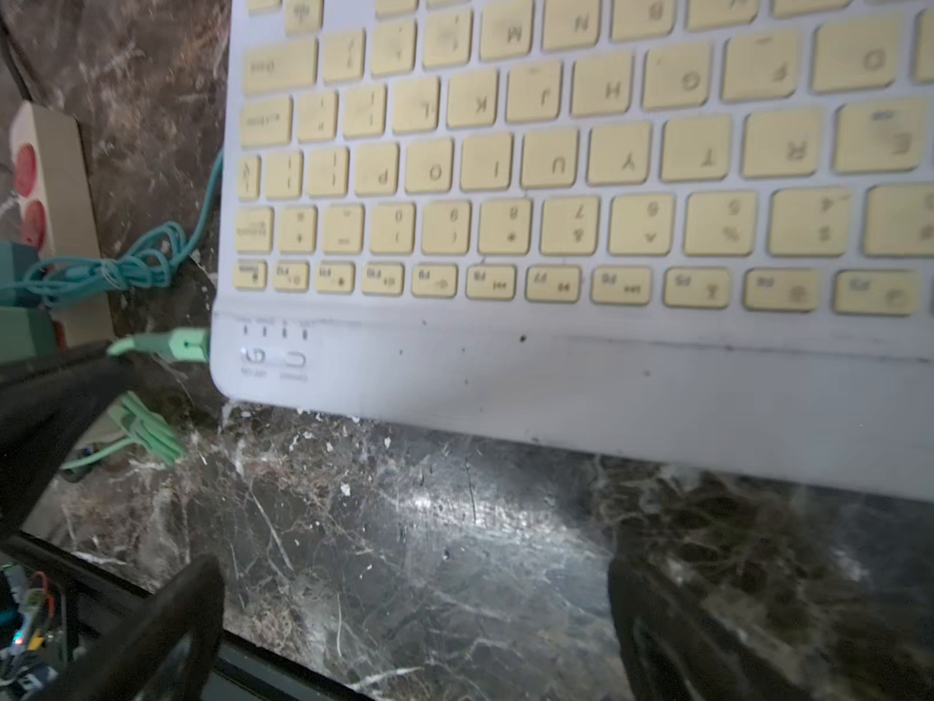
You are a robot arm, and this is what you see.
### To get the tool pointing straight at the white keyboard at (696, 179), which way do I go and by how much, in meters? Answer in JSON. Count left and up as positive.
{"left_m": -0.067, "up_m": 0.080}

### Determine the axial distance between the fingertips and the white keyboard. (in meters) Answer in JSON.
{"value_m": 0.039}

